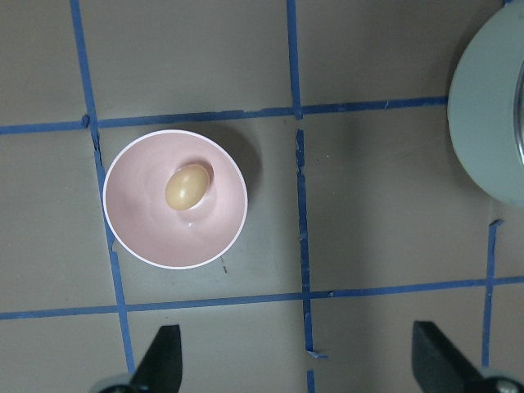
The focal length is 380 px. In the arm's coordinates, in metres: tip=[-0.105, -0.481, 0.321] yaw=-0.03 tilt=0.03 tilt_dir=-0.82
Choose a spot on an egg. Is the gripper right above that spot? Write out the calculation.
Egg: pixel (186, 187)
Going straight down, the gripper lands at: (271, 211)
Offset right in the image ≈ -0.096 m
Offset up in the image ≈ 0.035 m
Image right, in the arm's axes = (cos(yaw), sin(yaw)) = (cos(-0.03), sin(-0.03)) = (1.000, -0.030)
Image up, in the arm's axes = (-sin(yaw), cos(yaw)) = (0.030, 1.000)
Move = offset right * image right + offset up * image up = -0.096 * (1.000, -0.030) + 0.035 * (0.030, 1.000) = (-0.095, 0.038) m
New position = tip + move = (-0.105, -0.481) + (-0.095, 0.038) = (-0.200, -0.443) m
Distance to move = sqrt((-0.095)^2 + 0.038^2) = 0.102 m
Lined up (within 0.02 m)? 0.102 >= 0.02, so no
